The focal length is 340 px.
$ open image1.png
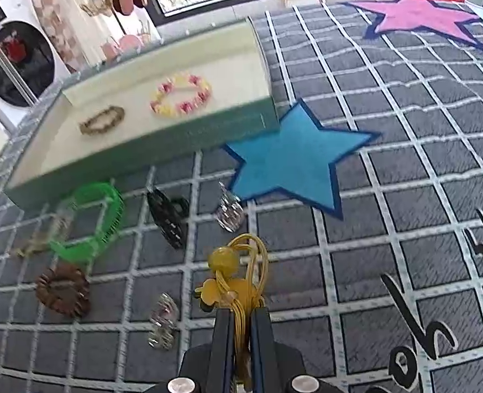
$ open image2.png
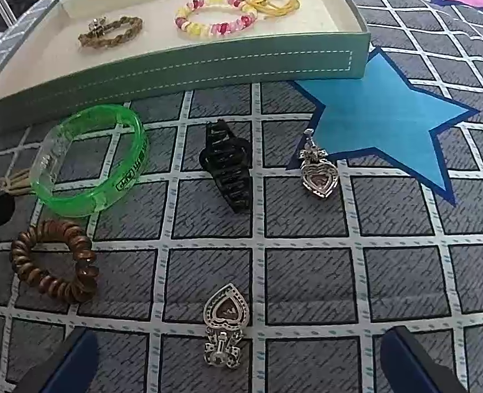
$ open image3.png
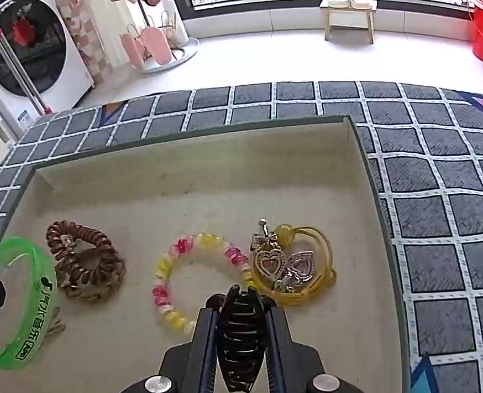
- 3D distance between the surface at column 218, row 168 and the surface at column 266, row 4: 175.4 centimeters
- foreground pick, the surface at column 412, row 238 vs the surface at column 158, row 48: the surface at column 412, row 238
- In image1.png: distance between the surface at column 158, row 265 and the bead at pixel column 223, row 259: 10.0 centimeters
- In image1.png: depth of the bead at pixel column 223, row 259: 13.5 centimeters
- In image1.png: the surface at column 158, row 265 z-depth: 22.0 centimeters
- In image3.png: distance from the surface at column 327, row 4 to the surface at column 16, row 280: 169.9 centimeters
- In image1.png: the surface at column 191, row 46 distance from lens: 40.5 centimeters
